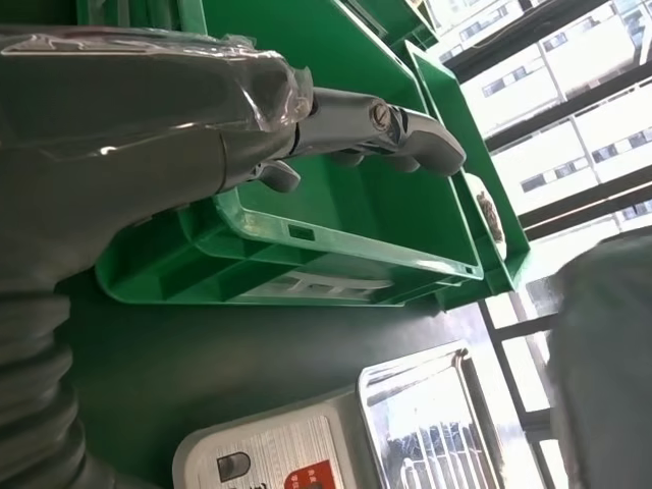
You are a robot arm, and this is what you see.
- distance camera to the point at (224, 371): 30 centimetres.
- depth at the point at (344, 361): 42 centimetres.
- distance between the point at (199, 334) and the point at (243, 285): 5 centimetres.
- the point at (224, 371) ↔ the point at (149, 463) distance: 8 centimetres.
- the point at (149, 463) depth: 24 centimetres.
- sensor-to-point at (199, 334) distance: 30 centimetres.
